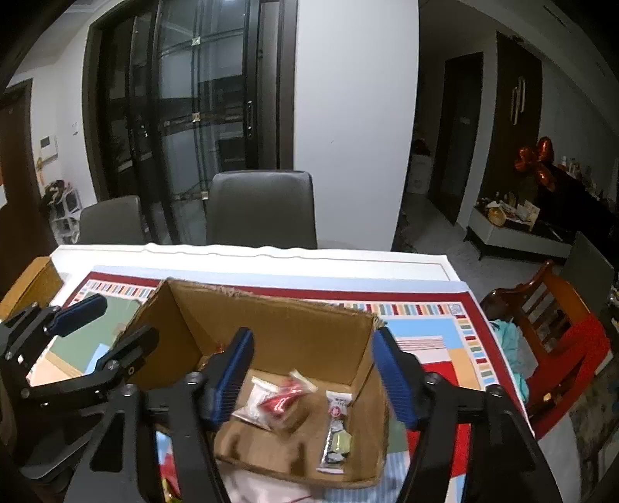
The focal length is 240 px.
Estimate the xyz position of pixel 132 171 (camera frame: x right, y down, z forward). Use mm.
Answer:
(-1543, -818, 1491)

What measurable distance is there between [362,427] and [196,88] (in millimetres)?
1538

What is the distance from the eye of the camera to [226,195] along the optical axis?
2.488ft

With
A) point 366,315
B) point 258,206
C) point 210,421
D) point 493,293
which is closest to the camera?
point 210,421

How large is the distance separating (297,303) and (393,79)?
1.173 meters

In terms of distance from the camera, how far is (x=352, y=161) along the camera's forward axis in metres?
1.104

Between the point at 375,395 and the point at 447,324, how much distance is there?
28.8 centimetres

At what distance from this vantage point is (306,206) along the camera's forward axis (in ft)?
2.471

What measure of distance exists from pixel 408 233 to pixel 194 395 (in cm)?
231.3

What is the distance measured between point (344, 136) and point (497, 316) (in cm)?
99.7

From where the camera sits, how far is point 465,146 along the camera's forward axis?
1.980m

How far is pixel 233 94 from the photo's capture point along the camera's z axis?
0.983 metres

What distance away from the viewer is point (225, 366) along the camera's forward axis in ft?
0.289

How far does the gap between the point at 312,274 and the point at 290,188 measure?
1.259ft

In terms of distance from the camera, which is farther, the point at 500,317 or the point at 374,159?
the point at 374,159

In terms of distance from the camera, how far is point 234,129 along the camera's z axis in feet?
3.640

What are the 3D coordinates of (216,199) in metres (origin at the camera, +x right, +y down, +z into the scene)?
(-0.336, -0.233, 0.762)

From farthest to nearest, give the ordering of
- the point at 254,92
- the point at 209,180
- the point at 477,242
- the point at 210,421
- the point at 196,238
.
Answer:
the point at 477,242 → the point at 196,238 → the point at 209,180 → the point at 254,92 → the point at 210,421

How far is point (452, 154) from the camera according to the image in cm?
229.7

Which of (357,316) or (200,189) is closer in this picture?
(357,316)

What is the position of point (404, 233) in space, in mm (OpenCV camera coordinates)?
(875, -315, 2144)

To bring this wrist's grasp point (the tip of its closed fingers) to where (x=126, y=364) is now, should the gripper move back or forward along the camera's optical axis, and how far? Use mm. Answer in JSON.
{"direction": "back", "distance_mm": 37}

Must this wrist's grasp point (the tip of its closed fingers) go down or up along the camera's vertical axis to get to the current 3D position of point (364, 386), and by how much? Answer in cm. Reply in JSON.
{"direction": "down", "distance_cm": 8.3}

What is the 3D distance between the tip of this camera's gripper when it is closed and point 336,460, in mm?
181

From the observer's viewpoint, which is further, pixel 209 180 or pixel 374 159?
pixel 209 180

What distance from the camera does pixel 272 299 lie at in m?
0.216

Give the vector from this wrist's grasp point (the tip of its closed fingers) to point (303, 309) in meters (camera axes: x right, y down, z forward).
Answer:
(-0.010, 0.002, 0.082)
